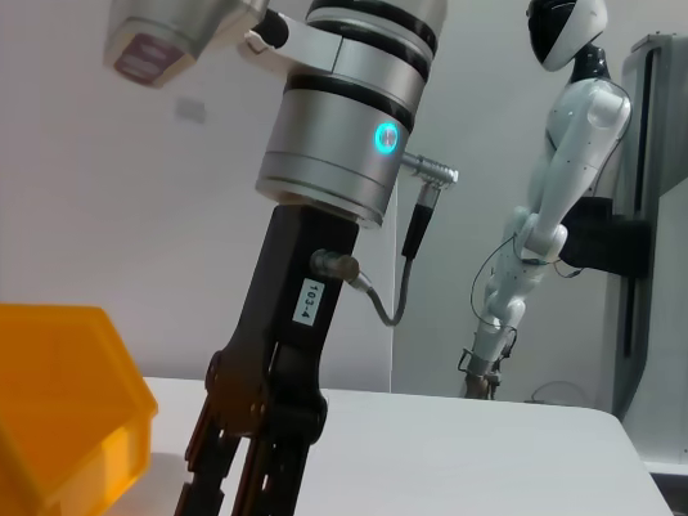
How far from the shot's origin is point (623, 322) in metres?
1.95

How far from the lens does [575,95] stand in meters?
1.85

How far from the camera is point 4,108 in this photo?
0.78 metres

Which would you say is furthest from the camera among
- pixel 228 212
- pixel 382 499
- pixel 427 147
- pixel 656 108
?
pixel 427 147

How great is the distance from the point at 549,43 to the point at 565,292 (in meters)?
0.81

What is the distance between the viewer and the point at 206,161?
30.29 inches

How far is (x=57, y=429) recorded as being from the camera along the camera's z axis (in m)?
0.47

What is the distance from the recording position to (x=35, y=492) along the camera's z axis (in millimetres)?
342

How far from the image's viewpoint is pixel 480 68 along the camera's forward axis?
8.830 feet

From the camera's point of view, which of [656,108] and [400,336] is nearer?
[656,108]

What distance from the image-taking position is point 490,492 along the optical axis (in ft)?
1.67

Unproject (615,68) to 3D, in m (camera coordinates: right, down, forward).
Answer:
(0.874, -0.610, 2.537)

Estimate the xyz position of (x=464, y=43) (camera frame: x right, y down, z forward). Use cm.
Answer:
(41.1, -73.1, 268.1)

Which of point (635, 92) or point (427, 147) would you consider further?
point (427, 147)

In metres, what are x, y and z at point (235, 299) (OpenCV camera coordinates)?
(-0.107, 0.041, 0.778)

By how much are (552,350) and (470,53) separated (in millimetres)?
1045

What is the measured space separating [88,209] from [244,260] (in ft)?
0.54

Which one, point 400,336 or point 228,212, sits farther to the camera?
point 400,336

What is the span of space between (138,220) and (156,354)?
13.5 cm

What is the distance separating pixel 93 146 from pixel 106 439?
434 mm

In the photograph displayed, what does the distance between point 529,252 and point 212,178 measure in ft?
3.75

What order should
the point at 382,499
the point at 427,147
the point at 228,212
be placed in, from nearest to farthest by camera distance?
the point at 382,499, the point at 228,212, the point at 427,147

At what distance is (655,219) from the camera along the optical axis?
6.026 feet
